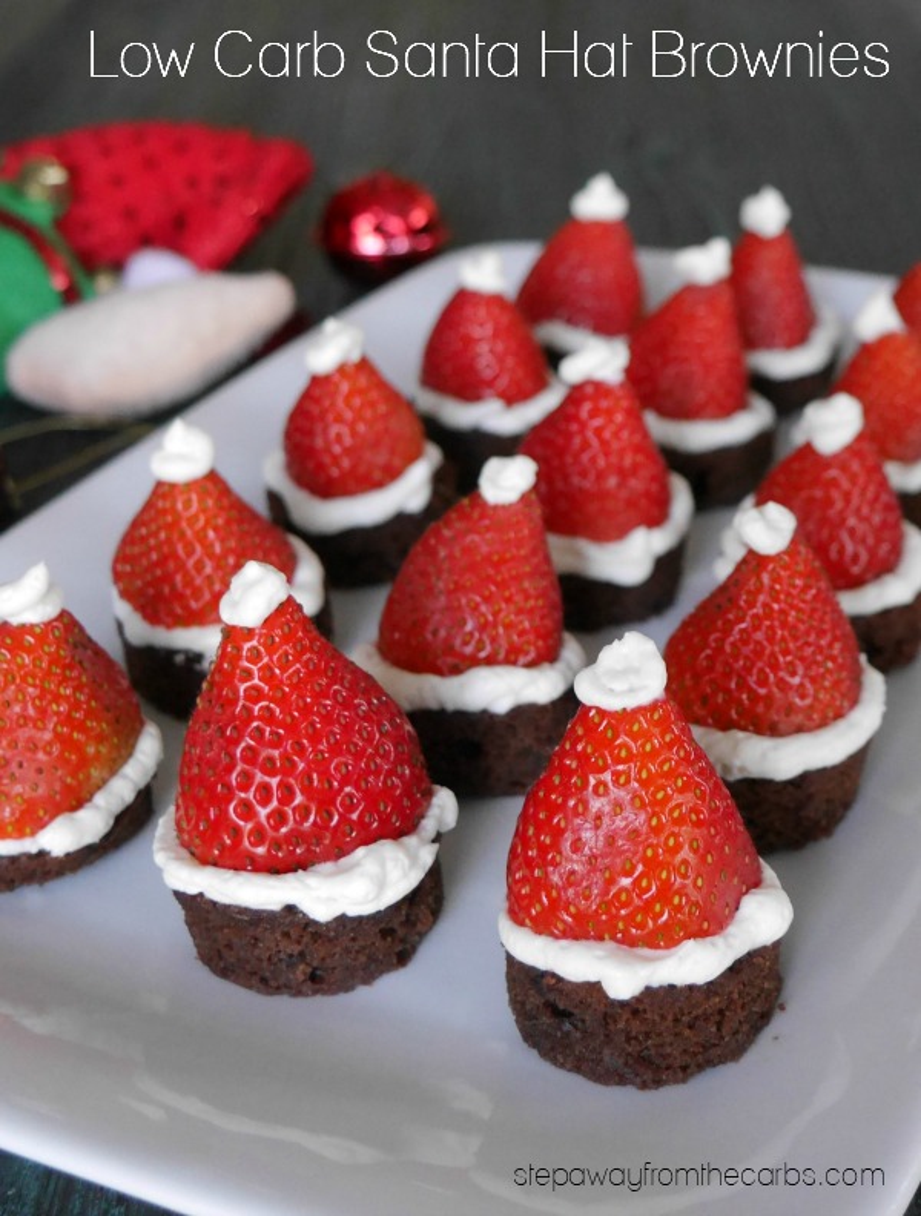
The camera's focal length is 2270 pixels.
(1) How far is the strawberry near (630, 819) from the red christmas ornament near (381, 226)?
Solution: 12.0 in.
(2) How far is the whipped cream near (323, 878) from the spot at pixel (765, 52)?
Solution: 21.0 in.
(3) How far is the chocolate brownie base near (643, 1023) from the low carb santa hat brownie near (637, 894)?
Solution: 0.8 in.
(4) How far is the spot at pixel (660, 561) from the spot at pixel (307, 671)?
Solution: 4.7 in.
(5) Estimate depth: the whipped cream near (323, 878).
Solution: 13.1 in.
(6) What's the depth of the strawberry near (630, 819) in this frame?
Solution: 12.2 in.
